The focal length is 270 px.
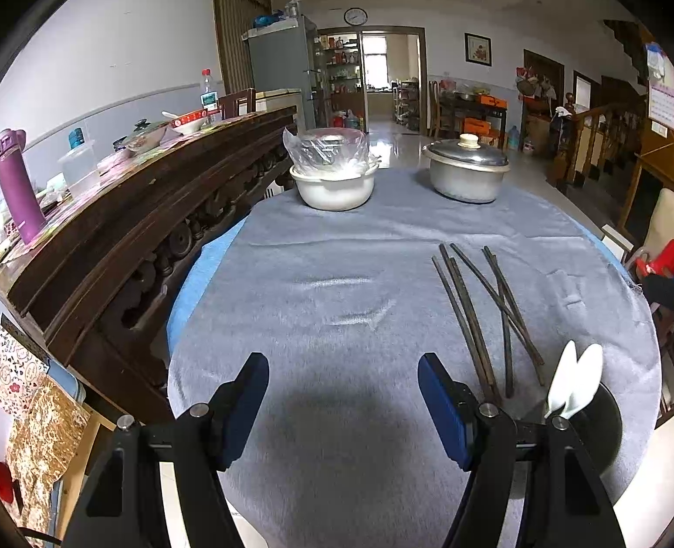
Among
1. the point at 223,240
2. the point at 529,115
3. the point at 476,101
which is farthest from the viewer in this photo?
the point at 529,115

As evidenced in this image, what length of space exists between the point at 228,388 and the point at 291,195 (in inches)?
23.06

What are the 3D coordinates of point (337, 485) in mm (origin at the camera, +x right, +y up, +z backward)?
(-1, -175, -172)

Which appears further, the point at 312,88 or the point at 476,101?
the point at 476,101

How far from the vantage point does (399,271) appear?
372mm

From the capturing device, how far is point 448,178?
524 millimetres

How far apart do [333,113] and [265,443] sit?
14.672 ft

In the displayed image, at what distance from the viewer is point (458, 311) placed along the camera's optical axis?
30.4cm

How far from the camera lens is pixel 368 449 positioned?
19.5 centimetres

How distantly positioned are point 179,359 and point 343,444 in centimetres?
21.9

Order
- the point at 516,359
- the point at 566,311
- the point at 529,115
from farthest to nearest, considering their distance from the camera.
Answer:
1. the point at 529,115
2. the point at 566,311
3. the point at 516,359

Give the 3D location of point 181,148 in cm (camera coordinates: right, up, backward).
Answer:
(-25.5, 21.0, -34.9)

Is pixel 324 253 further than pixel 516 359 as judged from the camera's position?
Yes

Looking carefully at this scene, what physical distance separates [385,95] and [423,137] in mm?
1284

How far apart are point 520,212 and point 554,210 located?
0.494 feet

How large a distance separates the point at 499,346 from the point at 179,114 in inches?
84.06

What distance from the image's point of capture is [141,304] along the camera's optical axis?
1.051 ft

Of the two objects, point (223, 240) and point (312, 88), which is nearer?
point (223, 240)

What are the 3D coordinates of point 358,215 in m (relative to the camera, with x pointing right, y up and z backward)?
(0.042, 0.114, -0.511)

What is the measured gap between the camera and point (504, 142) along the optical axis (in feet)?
11.09

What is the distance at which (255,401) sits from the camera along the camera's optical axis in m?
0.09

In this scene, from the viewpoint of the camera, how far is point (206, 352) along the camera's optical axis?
0.29 metres

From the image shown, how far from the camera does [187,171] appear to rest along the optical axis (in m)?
0.38
